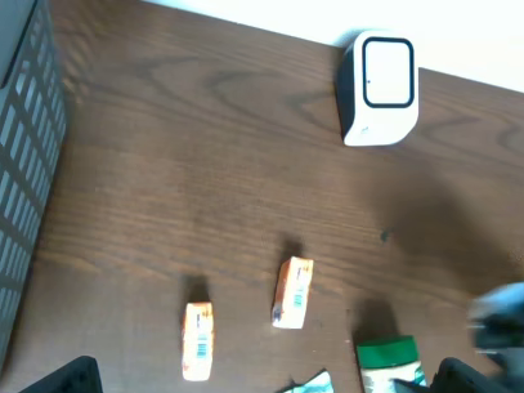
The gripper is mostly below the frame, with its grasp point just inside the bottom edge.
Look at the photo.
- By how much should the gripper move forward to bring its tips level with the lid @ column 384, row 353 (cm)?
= 27.6
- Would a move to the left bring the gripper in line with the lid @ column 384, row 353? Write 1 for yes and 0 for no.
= 0
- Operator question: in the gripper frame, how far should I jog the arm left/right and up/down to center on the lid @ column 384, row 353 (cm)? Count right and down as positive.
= 13.1, 24.3
